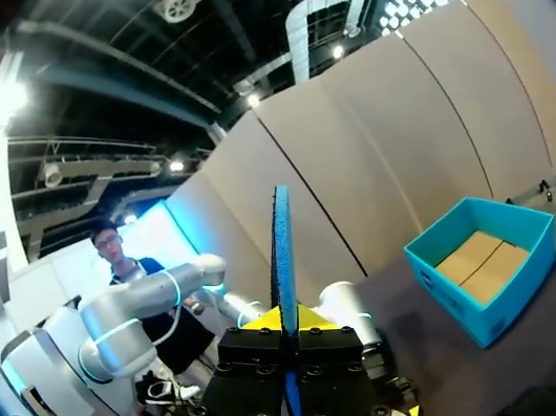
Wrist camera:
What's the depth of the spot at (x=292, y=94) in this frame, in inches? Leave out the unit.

60.9

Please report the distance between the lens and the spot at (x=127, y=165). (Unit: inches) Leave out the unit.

190.7

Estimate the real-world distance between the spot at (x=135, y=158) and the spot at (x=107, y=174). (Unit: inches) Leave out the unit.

37.1

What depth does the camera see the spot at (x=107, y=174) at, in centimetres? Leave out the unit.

437.1

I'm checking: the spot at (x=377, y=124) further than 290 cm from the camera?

no

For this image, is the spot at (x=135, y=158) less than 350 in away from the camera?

yes

